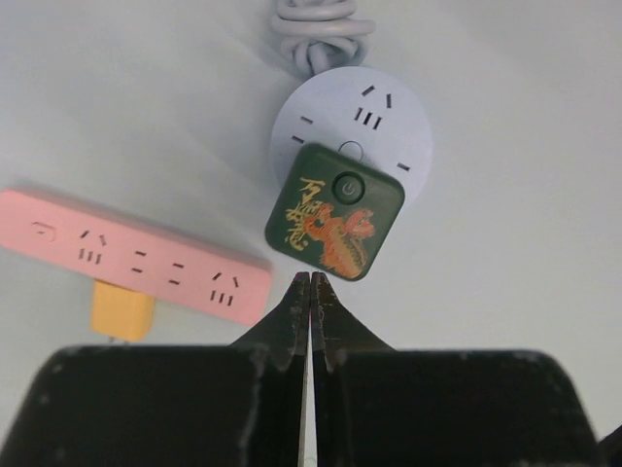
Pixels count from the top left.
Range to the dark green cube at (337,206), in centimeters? 18.1
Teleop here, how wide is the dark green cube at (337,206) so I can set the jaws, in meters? 0.054
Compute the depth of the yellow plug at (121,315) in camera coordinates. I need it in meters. 0.278
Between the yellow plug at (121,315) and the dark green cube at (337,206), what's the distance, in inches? 7.7
